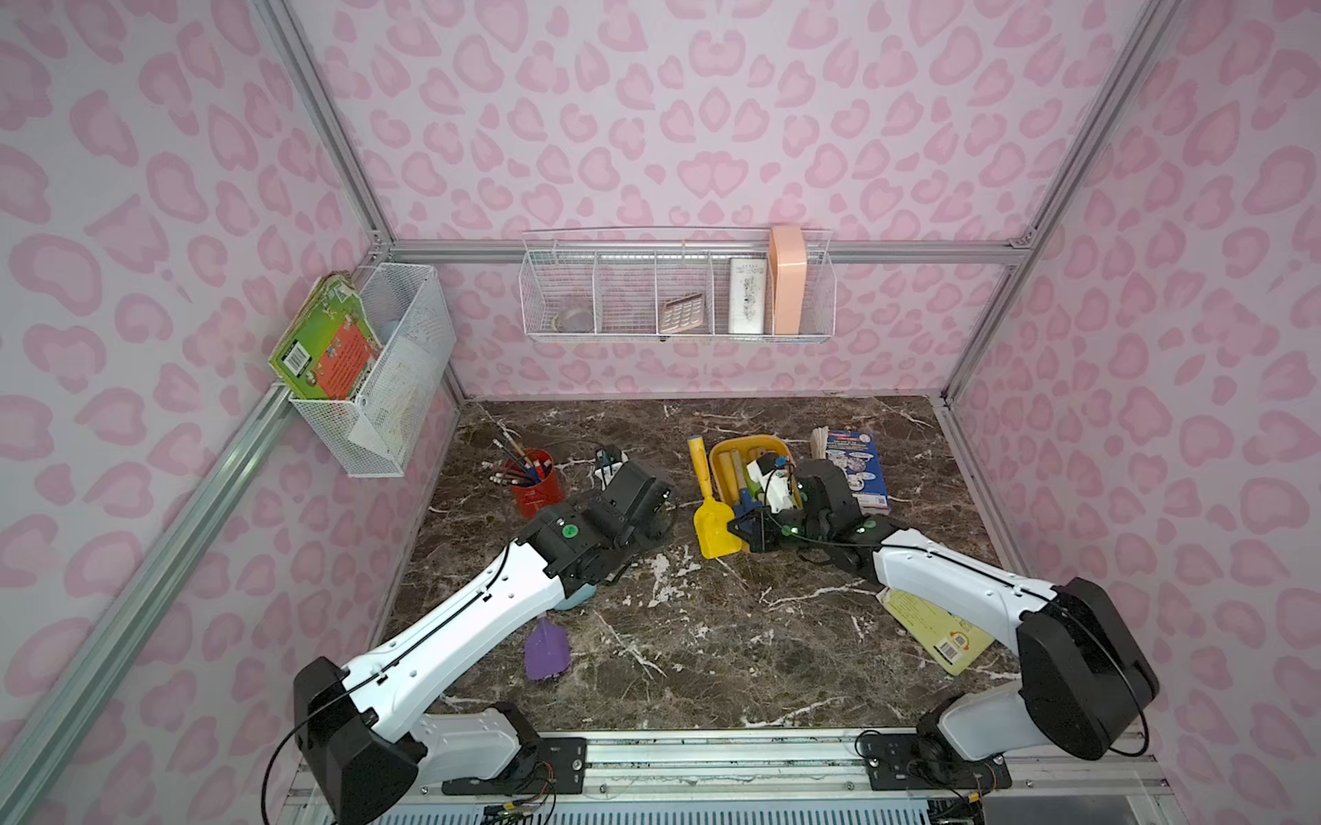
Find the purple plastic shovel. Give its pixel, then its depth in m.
(548, 647), 0.861 m
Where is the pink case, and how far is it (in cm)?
(788, 252), 82.8 cm
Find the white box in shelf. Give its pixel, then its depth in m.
(746, 287), 0.944 m
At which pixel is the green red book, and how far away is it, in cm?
(328, 348), 73.1 cm
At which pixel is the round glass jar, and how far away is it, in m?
(577, 317), 0.945 m
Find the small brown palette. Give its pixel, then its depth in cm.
(678, 313), 97.2 cm
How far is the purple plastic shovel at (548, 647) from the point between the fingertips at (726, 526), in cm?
36.0
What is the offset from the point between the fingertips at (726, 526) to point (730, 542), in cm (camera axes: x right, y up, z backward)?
0.6, -2.6, -0.2
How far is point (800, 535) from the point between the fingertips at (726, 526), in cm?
14.5
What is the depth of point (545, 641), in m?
0.868
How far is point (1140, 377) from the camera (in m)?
0.777
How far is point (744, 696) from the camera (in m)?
0.813
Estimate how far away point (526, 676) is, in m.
0.825
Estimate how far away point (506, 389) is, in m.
1.266
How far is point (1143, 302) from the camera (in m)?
0.769
